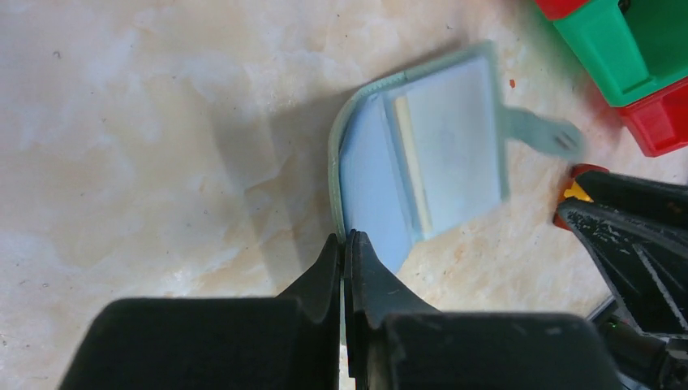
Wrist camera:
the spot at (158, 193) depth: 139 millimeters
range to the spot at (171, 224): 144 millimeters
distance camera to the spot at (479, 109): 206 millimeters
